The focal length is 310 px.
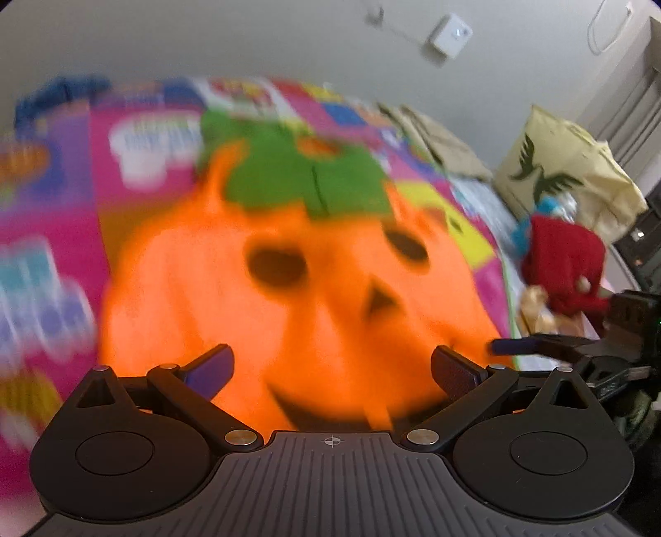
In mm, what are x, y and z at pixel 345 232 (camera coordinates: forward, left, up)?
(254, -12, 32)

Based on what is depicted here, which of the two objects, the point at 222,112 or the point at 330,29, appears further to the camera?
the point at 330,29

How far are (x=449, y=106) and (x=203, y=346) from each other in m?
1.30

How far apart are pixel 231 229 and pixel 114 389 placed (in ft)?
0.57

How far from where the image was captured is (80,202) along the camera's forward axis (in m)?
0.18

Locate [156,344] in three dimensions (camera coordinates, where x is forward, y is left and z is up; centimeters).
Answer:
(15.4, 10.0, -4.1)

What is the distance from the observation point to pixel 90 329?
140mm

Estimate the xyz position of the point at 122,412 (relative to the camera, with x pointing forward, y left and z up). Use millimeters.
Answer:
(60, 54, -36)

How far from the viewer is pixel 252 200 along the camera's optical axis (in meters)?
0.25

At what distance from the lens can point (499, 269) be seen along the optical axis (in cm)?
47.9

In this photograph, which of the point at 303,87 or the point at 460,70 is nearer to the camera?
the point at 303,87

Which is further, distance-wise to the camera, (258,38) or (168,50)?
(258,38)

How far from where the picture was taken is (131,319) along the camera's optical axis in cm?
15.3

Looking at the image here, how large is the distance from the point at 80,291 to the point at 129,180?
0.12 meters

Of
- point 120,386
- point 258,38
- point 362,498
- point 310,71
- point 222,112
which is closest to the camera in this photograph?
point 362,498

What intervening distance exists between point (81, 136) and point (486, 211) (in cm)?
79.5

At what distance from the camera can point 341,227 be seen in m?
0.26

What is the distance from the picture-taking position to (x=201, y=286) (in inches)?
7.47

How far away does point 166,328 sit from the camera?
0.16m

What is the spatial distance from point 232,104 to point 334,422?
451 mm

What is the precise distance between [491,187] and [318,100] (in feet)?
2.21

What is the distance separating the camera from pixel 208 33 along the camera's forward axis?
605mm

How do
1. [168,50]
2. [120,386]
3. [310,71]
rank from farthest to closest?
[310,71] → [168,50] → [120,386]
